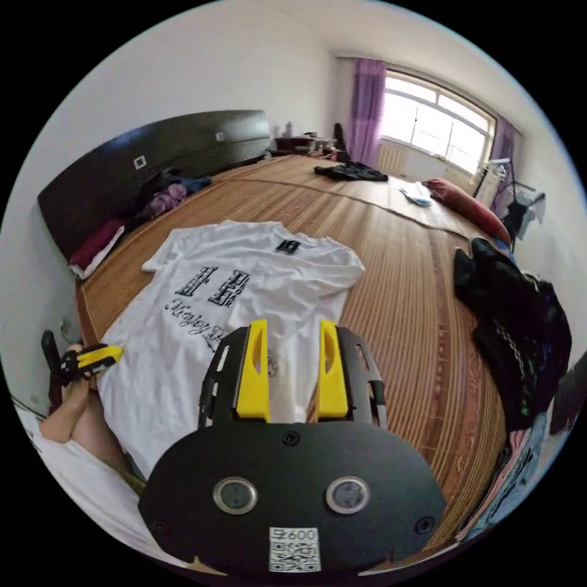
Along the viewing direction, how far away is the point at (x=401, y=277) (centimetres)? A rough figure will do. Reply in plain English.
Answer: The camera is separated from the point at (x=401, y=277) by 36 centimetres.
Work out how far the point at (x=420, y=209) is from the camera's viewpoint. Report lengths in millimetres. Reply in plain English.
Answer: The z-distance from the camera to the point at (x=420, y=209) is 618 millimetres.
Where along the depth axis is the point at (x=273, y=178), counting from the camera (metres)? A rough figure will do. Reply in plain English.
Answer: Measured from the camera, the point at (x=273, y=178) is 0.77 metres away.
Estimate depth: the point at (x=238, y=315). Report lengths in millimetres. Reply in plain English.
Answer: The z-distance from the camera to the point at (x=238, y=315) is 300 millimetres.
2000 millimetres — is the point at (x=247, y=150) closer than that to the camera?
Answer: yes
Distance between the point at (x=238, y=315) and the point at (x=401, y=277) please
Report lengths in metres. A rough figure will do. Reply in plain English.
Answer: A straight line from the point at (x=238, y=315) to the point at (x=401, y=277) would be 0.37 metres long.
